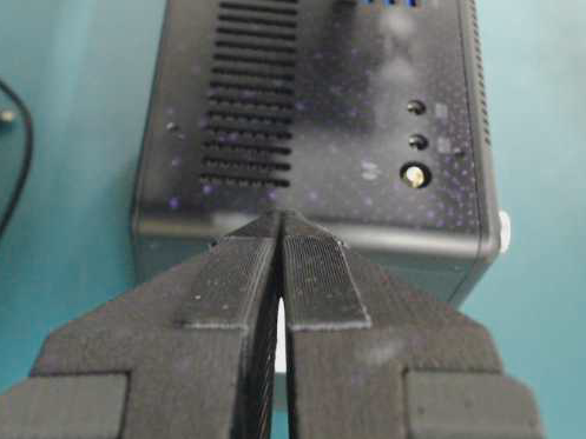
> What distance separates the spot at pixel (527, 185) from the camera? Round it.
49 cm.
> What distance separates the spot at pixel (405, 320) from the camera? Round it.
9 cm.
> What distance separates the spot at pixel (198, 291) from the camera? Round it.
11 cm.
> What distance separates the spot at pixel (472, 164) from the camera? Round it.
25 cm.
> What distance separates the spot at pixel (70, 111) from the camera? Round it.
48 cm.
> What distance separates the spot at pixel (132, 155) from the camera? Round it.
47 cm.
